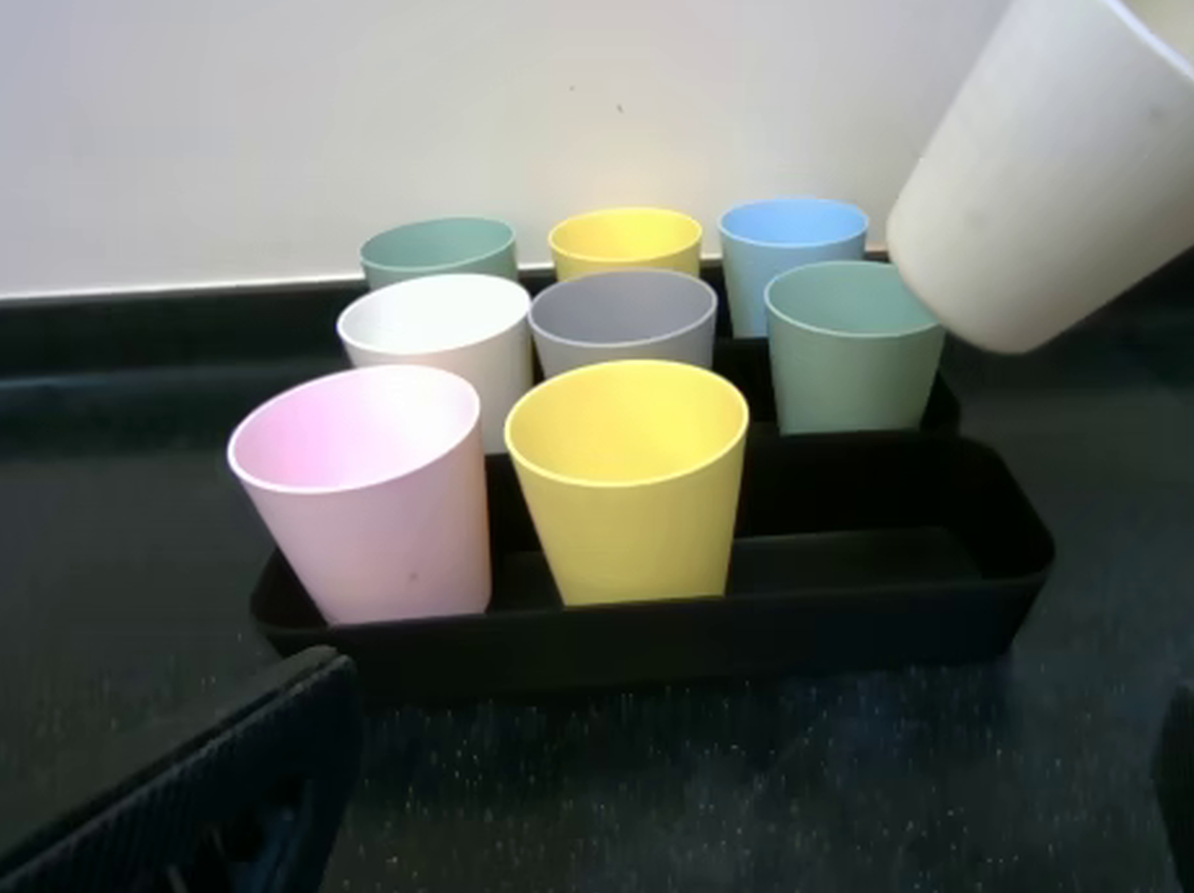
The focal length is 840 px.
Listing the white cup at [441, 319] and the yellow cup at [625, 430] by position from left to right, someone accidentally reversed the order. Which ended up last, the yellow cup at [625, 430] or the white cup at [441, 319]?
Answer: the white cup
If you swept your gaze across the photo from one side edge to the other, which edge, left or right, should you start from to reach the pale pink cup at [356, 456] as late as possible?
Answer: right
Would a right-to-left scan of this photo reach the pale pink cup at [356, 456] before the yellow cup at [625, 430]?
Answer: no
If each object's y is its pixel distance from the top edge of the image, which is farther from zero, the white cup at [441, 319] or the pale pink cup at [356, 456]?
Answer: the pale pink cup
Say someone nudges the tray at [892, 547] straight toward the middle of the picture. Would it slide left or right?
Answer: left
